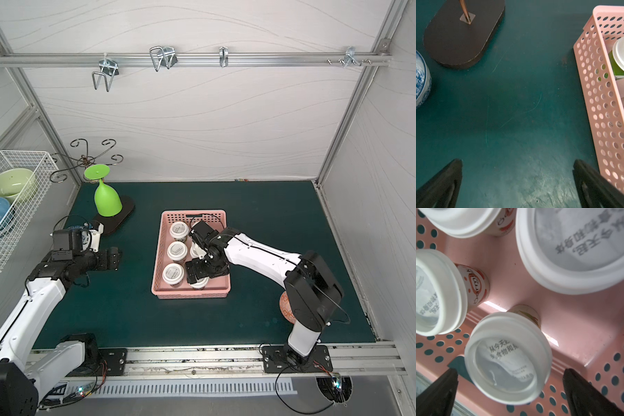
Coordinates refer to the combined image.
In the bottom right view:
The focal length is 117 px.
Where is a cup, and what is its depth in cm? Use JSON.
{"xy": [500, 352], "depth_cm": 8.6}
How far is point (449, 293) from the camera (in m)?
0.089
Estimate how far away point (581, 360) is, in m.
0.148
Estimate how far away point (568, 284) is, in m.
0.064
